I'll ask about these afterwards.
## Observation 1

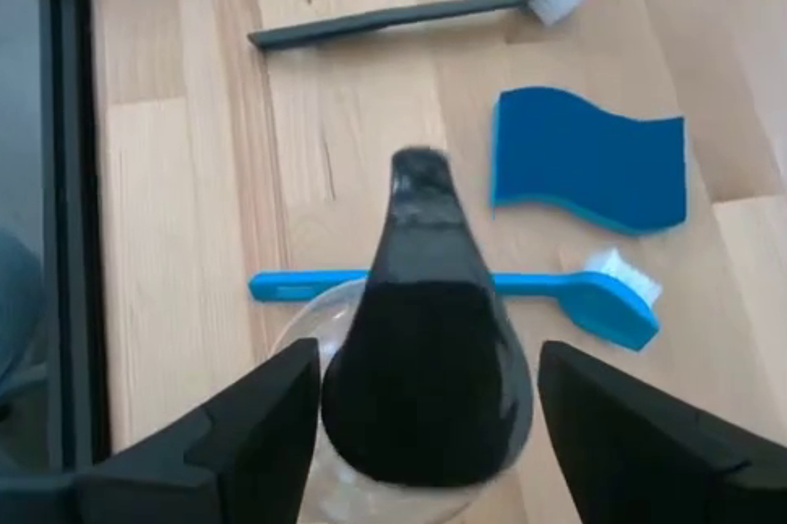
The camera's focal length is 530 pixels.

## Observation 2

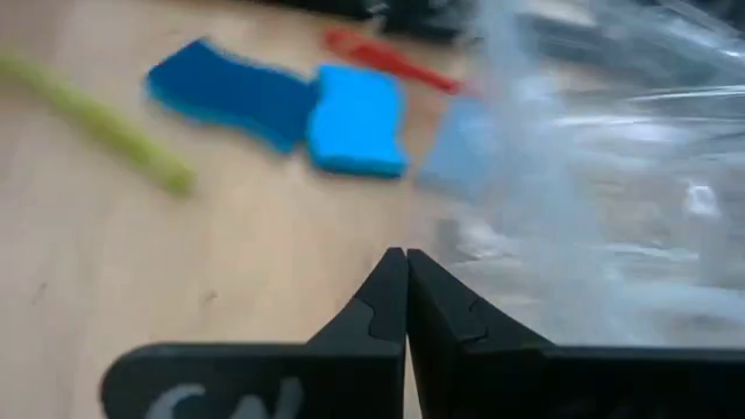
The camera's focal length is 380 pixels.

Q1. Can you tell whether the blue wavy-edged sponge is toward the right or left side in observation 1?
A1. right

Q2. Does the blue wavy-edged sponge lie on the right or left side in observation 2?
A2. left

